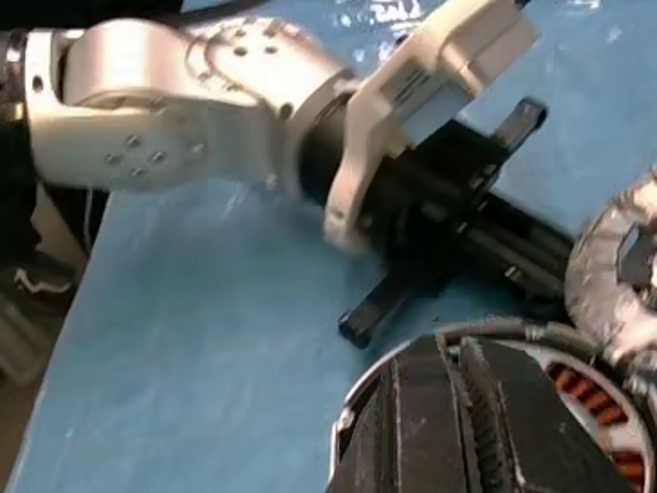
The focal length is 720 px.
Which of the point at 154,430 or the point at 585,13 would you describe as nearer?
the point at 154,430

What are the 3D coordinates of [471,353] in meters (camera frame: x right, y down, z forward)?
(0.018, 0.014, 0.088)

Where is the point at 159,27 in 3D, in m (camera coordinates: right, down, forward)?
(-0.065, -0.084, 0.286)

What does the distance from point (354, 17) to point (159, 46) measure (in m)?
0.266

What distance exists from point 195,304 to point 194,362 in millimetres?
34

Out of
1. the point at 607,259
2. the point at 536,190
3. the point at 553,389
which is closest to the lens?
the point at 553,389

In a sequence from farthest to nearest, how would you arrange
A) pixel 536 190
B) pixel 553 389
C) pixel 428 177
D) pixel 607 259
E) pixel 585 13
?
1. pixel 585 13
2. pixel 536 190
3. pixel 428 177
4. pixel 607 259
5. pixel 553 389

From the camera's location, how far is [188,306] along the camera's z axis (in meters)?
0.312

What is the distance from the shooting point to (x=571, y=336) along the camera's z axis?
7.87 inches

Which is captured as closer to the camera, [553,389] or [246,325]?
[553,389]

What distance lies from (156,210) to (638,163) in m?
0.240

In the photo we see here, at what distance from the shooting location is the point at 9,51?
277 mm

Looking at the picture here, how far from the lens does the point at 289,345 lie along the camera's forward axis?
0.280m

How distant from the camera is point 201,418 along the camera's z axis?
0.862 feet

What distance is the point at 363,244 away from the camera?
0.282 metres

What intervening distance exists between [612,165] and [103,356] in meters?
0.244

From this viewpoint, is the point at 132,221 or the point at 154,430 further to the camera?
the point at 132,221

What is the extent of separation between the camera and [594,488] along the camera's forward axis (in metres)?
0.064

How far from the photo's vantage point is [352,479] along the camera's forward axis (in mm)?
69

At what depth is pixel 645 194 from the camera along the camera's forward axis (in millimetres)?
232

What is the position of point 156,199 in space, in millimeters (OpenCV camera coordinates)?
(-90, -24, 384)

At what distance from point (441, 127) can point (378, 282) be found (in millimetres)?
68

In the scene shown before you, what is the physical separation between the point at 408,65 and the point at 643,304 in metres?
0.106
